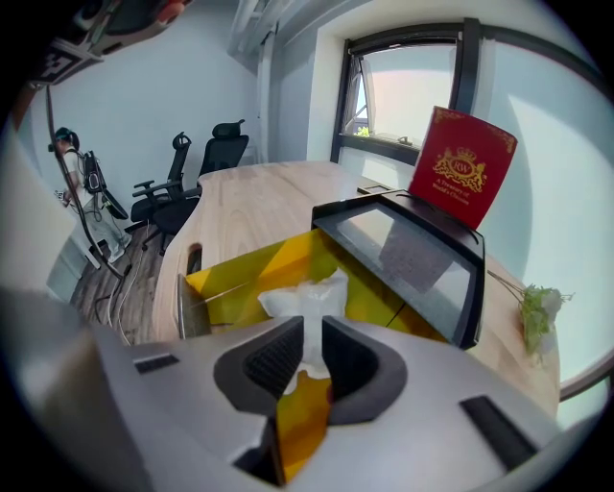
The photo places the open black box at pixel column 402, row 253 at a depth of 0.143 m.
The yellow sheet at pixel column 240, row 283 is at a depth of 0.165 m.
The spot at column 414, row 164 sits 0.666 m from the camera.
